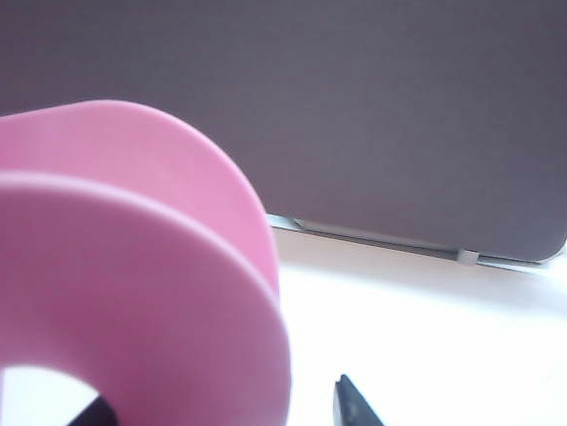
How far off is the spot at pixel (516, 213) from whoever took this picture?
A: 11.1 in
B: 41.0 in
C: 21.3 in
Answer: C
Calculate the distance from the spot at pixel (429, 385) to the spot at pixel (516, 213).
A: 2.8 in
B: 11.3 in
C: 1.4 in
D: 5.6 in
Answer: B
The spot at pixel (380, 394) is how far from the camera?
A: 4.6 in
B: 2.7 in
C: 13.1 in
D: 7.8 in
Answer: C
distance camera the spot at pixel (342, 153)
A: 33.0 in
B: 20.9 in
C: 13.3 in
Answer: B
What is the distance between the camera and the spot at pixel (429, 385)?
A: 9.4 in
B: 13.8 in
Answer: B
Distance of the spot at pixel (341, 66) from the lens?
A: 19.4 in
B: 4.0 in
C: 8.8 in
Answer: A
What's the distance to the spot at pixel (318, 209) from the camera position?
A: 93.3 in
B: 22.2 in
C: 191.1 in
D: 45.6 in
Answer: B
